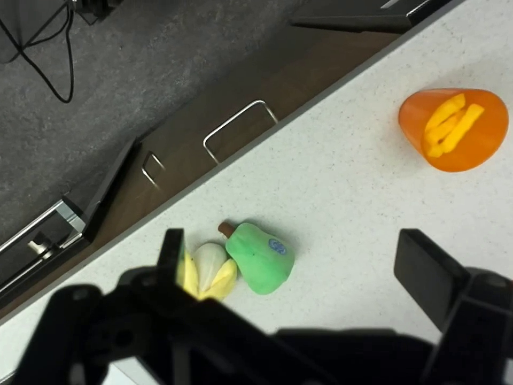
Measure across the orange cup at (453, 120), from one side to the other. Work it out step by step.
True size ≈ 7.9 cm
Edges: (453, 88), (453, 172)
Size in the image = 172 − 88 = 84 px
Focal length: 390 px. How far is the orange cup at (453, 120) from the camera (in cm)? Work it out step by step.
Depth = focal length × true size / size in the image = 390 × 7.9 / 84 = 36.7 cm
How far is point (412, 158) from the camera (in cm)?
44.9
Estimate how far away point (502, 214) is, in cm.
47.8
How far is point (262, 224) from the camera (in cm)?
48.6
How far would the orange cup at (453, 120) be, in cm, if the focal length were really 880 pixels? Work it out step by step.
Depth = focal length × true size / size in the image = 880 × 7.9 / 84 = 82.8 cm
